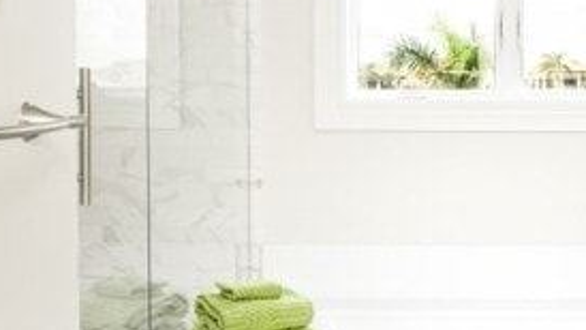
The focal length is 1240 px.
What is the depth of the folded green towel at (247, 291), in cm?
322.3
